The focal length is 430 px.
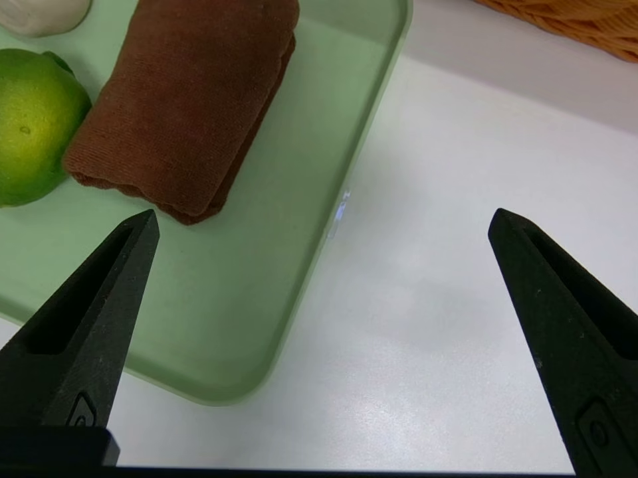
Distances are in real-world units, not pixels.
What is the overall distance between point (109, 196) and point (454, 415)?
0.23 meters

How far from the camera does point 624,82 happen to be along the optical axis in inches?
10.28

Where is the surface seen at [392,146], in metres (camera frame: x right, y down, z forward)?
(0.042, -0.054, 0.254)

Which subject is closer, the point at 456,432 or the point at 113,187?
the point at 113,187

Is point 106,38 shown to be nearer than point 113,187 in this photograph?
No

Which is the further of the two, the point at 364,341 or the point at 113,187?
the point at 364,341

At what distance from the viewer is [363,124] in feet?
0.83

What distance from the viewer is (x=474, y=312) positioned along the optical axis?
9.80 inches

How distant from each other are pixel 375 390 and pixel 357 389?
1.0 cm

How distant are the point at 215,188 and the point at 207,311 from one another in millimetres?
73

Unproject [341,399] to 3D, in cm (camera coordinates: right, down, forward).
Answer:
(1.2, 9.1, 24.3)

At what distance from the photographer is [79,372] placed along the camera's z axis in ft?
0.23

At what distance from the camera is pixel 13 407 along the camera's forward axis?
58 mm

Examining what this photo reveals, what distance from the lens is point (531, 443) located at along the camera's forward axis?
0.24 meters

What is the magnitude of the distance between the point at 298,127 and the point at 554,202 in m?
0.15

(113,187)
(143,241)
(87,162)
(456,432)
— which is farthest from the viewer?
(456,432)

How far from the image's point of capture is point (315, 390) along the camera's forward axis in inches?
9.56

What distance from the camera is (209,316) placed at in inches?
9.55

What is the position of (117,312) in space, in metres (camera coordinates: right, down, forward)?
(-0.042, 0.015, 0.087)

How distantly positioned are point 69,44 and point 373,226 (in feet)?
0.70

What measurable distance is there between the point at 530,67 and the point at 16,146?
0.28 metres

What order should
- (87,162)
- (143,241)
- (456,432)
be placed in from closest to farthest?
(143,241) < (87,162) < (456,432)

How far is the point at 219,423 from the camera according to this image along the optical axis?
0.787 feet
